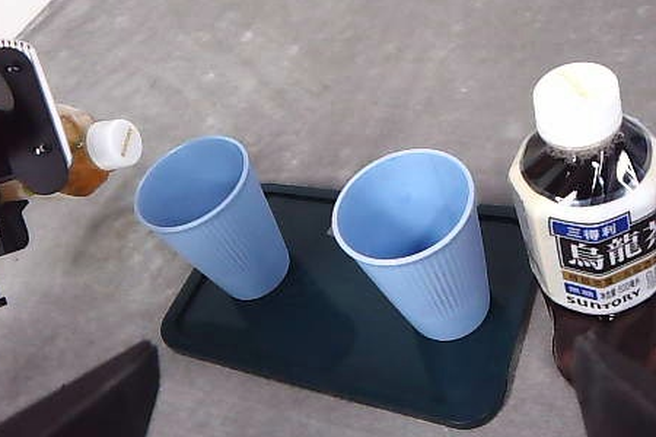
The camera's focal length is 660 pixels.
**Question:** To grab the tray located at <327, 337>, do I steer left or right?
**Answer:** left

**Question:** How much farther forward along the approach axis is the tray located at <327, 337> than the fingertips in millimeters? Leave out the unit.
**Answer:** 281

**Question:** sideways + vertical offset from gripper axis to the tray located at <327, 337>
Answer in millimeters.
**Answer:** left: 27, down: 177

